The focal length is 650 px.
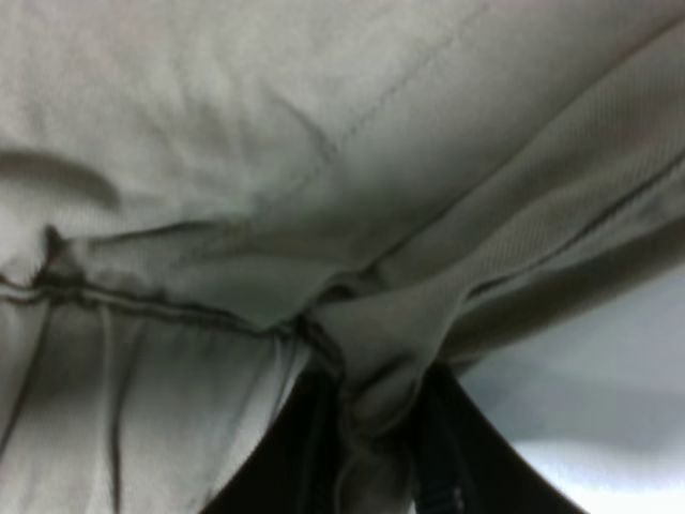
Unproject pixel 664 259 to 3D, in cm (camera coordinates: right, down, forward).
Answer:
(4.6, 0.1, 9.4)

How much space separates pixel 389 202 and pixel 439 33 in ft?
0.09

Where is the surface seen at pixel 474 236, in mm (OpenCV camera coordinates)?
(21, -3, 101)

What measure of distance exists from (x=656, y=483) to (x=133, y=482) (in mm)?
89

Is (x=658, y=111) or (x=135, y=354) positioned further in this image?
(x=135, y=354)

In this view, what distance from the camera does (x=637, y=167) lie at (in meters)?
0.09

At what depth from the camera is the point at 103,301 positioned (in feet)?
0.38

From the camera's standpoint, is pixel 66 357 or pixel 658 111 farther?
pixel 66 357

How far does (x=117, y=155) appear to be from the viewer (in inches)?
4.20

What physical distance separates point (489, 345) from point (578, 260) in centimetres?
1.9

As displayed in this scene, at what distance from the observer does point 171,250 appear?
0.362 feet

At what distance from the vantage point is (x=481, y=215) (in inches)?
3.98

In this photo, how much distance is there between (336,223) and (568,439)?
0.05 meters

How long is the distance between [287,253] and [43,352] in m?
0.05

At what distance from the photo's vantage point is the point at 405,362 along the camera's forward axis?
4.05 inches

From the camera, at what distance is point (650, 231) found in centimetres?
9.6

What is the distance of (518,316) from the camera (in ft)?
0.33

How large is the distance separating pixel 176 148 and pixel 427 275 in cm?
4.5

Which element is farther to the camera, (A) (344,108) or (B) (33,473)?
(B) (33,473)

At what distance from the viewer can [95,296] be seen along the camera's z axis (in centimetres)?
11.6

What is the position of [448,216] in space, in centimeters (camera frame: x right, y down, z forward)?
(1.7, -0.6, 10.3)
